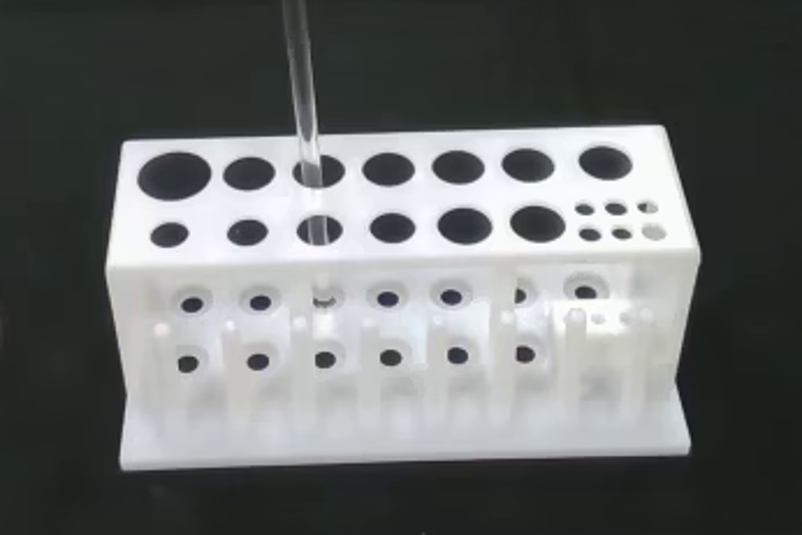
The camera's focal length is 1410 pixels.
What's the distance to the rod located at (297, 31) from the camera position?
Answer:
around 50.8 cm
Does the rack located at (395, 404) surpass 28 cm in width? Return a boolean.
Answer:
false
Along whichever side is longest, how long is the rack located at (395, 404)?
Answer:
around 22.5 cm
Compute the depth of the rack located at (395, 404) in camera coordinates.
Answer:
around 58.6 cm
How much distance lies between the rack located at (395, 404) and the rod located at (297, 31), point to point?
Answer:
around 17.6 cm
